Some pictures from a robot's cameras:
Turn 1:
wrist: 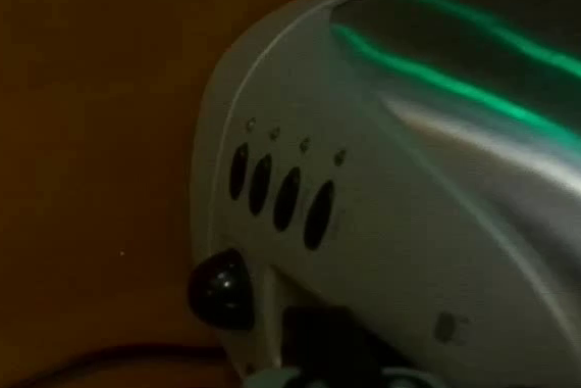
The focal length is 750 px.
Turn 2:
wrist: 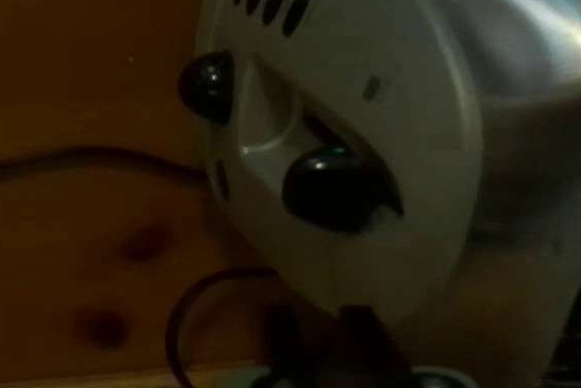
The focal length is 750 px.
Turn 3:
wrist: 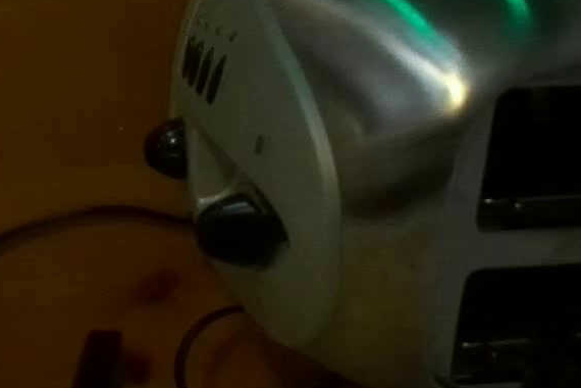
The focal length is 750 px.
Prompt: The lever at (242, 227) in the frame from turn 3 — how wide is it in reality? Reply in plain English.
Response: It measures about 0.025 m.

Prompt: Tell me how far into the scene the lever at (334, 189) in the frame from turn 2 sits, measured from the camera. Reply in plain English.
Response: 0.179 m.

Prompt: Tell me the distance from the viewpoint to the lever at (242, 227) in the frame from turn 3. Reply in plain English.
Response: The depth is 0.213 m.

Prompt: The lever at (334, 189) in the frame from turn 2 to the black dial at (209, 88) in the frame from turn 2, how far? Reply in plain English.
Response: That's roughly 0.085 m.

